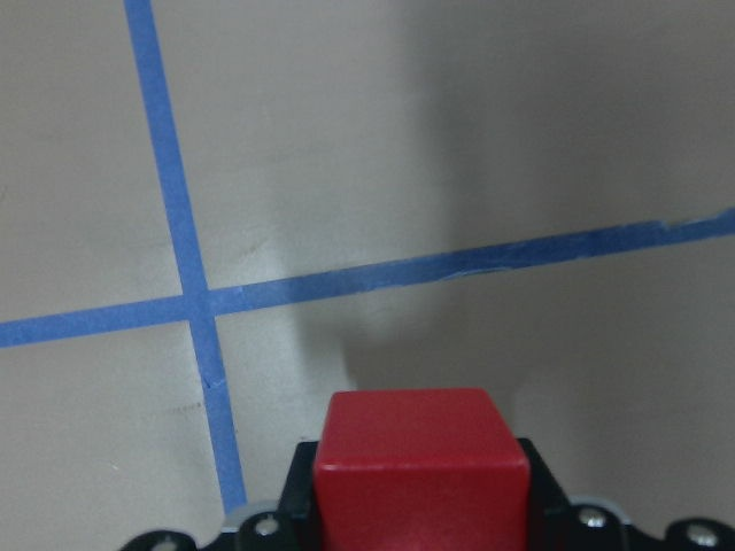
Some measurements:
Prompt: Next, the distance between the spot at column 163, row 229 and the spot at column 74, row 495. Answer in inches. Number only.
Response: 4.6

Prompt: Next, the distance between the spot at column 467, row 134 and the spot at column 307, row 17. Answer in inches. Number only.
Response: 2.8

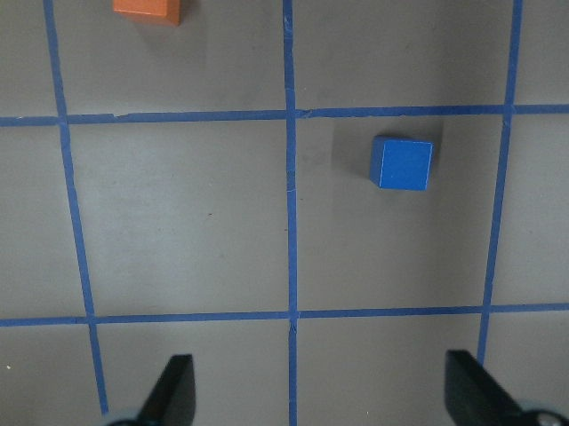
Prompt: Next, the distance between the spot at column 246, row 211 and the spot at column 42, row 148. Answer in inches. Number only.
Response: 9.2

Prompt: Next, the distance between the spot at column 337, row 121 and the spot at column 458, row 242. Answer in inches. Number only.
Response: 8.0

